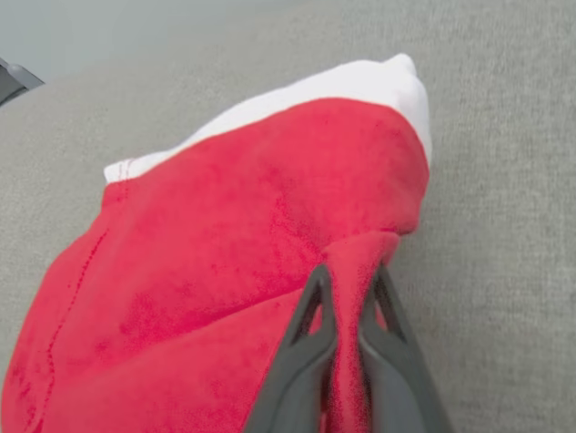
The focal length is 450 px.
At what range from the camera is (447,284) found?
0.15 metres

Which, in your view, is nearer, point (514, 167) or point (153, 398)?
point (153, 398)

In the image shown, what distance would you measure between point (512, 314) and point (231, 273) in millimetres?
86

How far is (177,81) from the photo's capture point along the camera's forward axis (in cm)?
31.9

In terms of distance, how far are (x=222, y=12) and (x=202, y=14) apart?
3.6 cm

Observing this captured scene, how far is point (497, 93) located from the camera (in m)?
0.18

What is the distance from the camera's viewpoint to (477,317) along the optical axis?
138 millimetres

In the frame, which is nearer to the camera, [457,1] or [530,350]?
[530,350]

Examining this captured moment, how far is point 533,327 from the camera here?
129 mm

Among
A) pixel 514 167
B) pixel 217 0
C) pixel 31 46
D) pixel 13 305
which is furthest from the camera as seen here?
pixel 31 46

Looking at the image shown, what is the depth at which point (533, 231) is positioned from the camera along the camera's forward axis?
14.1 cm

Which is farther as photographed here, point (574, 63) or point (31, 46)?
point (31, 46)

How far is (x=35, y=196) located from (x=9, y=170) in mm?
75

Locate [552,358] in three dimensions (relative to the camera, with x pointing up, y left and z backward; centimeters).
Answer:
(-4.1, -7.6, -12.3)

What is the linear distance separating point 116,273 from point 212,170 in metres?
0.05

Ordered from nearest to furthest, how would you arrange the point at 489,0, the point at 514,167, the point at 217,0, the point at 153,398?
the point at 153,398 < the point at 514,167 < the point at 489,0 < the point at 217,0

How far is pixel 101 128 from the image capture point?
0.34 m

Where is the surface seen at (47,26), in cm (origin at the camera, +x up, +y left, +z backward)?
(32.1, 40.5, -78.8)

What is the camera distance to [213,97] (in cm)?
28.3

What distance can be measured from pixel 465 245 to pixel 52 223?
0.841 ft

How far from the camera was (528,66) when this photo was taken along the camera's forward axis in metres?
0.18

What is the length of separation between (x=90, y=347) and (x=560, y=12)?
22.8cm

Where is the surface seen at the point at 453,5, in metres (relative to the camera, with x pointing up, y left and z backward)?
(0.111, -0.086, -0.222)
